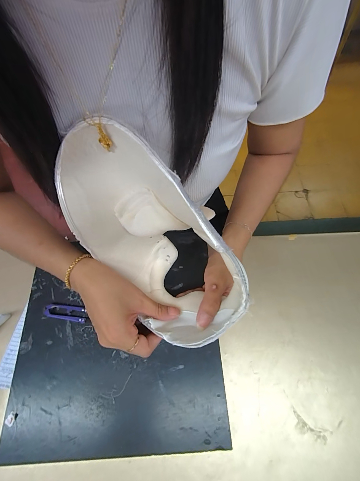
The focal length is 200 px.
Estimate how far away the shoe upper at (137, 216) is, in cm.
21.6
